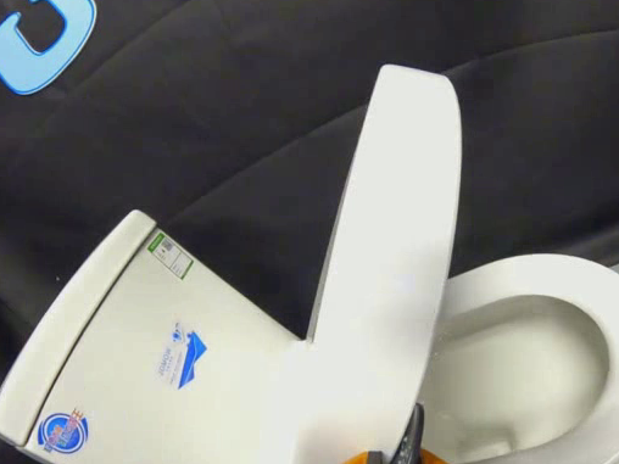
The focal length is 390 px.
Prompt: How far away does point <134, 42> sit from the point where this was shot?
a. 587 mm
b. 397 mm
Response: a.

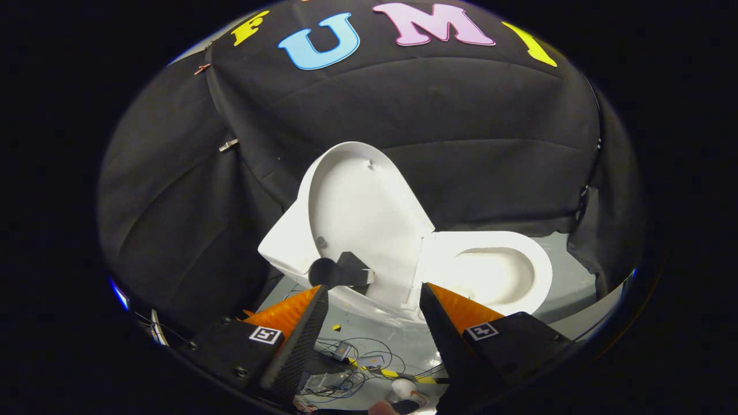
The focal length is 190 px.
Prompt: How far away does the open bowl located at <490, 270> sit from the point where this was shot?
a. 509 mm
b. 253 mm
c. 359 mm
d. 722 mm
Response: a.

